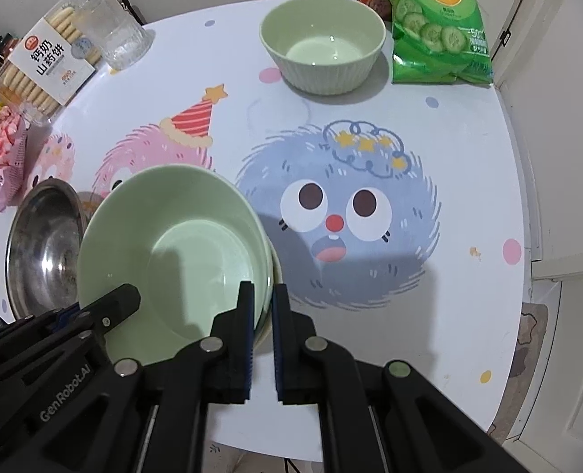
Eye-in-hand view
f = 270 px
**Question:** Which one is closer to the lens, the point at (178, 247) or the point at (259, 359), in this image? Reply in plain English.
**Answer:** That's the point at (178, 247).

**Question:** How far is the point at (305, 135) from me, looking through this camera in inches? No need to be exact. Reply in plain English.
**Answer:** 9 in from the camera.

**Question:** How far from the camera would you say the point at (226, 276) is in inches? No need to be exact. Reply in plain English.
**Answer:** Approximately 7 in.

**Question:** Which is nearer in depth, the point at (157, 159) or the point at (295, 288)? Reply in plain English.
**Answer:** That's the point at (295, 288).

